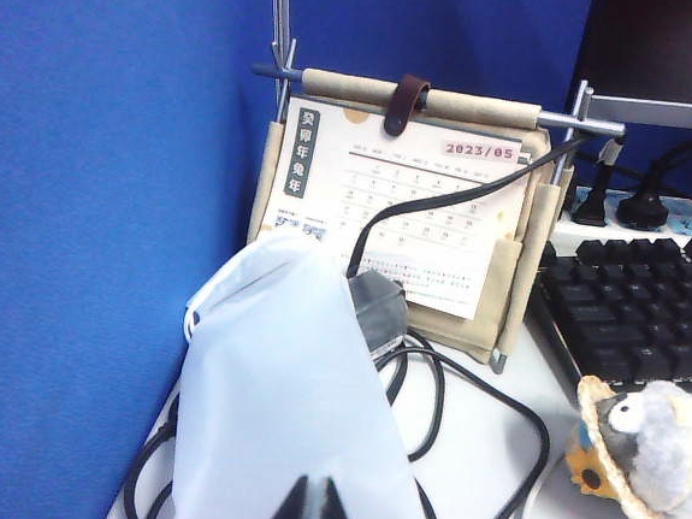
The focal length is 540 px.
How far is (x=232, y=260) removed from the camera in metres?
0.35

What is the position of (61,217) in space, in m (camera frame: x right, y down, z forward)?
(-0.106, -0.016, 0.211)

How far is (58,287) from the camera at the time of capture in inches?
8.37

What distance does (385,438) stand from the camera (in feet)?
0.73

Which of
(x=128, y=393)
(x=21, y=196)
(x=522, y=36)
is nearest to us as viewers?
(x=21, y=196)

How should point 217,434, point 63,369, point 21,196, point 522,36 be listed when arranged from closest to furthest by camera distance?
point 21,196 → point 63,369 → point 217,434 → point 522,36

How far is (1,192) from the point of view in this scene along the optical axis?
0.590ft

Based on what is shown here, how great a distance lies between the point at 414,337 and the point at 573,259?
0.14 m

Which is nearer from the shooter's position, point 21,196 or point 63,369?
point 21,196

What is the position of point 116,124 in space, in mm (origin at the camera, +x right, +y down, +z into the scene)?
(-99, -58, 243)

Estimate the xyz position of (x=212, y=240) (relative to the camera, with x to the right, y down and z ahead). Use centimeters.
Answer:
(-9.0, -1.3, 37.3)

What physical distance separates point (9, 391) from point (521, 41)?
1.547 ft

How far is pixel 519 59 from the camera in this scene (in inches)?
19.66

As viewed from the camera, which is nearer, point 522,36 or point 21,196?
point 21,196

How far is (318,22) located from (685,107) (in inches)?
12.32

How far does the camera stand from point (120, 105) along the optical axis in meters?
0.24

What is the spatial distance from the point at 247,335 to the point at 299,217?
110mm

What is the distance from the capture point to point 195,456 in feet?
0.77

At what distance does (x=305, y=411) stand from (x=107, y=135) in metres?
0.15

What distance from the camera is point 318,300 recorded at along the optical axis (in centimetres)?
30.9

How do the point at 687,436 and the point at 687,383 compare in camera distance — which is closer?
the point at 687,436

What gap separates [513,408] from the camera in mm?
320

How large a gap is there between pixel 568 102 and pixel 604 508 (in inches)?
10.00
